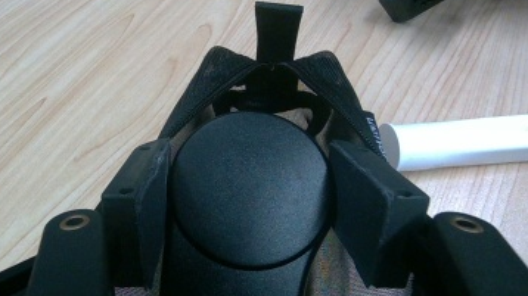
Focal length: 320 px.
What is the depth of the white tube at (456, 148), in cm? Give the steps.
True size ≈ 2.2 cm
Endpoints: (455, 121), (458, 165)
Apparent size = √((458 − 455)² + (165 − 121)²) = 44 px
Distance from the camera = focal length × true size ÷ apparent size = 320 × 2.2 ÷ 44 = 16.0 cm
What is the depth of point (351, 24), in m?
0.23
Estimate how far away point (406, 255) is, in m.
0.07
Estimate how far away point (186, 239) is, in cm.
8.9
